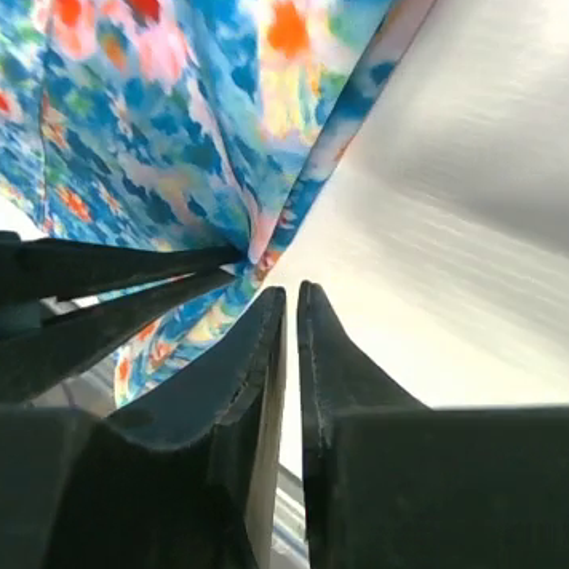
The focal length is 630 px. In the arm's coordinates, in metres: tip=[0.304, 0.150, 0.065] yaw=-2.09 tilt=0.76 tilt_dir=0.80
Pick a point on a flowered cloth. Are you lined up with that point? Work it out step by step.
Flowered cloth: pixel (128, 19)
Where the gripper would land if lowered straight down: (392, 219)
Offset right in the image ≈ -0.098 m
Offset up in the image ≈ 0.032 m
Image right, in the arm's axes = (cos(yaw), sin(yaw)) = (cos(-2.09), sin(-2.09)) = (-0.496, -0.868)
Image up, in the arm's axes = (-sin(yaw), cos(yaw)) = (0.868, -0.496)
Move = offset right × image right + offset up × image up = -0.098 × (-0.496, -0.868) + 0.032 × (0.868, -0.496) = (0.076, 0.069) m
New position = tip + move = (0.304, 0.150) + (0.076, 0.069) = (0.380, 0.219) m
Length of the move = √(0.076² + 0.069²) = 0.103 m
Lined up (within 0.02 m)? 0.103 ≥ 0.02, so no
